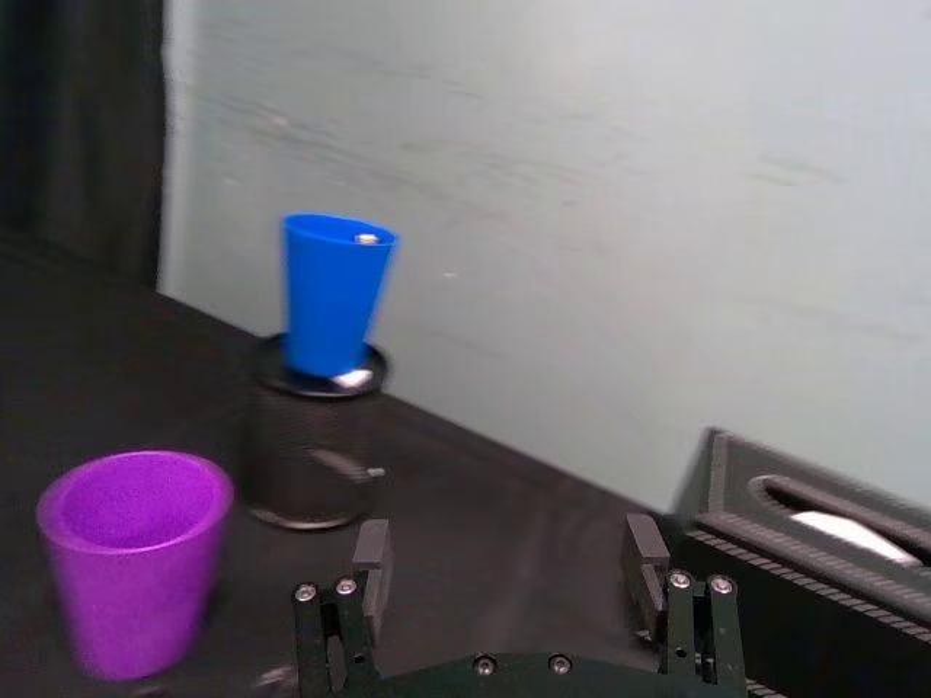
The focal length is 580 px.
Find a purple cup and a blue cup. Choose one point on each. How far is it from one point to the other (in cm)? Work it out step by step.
Purple cup: pixel (131, 522), depth ≈ 25.3 cm
Blue cup: pixel (338, 255), depth ≈ 29.0 cm
Difference in the image plane ≈ 15.1 cm
Depth difference = 29.0 - 25.3 = 3.7 cm
Straight-line distance = sqrt(difference in the image plane^2 + depth difference^2) = sqrt(15.1^2 + 3.7^2) = 15.5 cm
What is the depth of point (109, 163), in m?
0.86
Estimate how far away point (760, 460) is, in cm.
37.7
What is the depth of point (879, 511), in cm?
36.6
